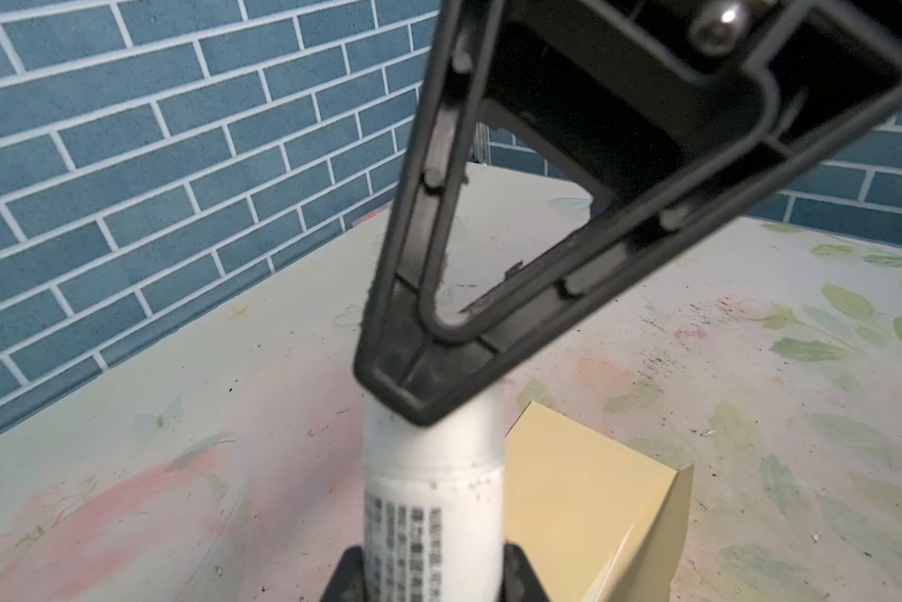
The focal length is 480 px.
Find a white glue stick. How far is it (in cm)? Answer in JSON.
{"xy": [435, 470], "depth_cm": 7.5}
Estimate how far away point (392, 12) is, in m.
0.666
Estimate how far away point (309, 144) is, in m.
0.632
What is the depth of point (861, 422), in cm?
33.5
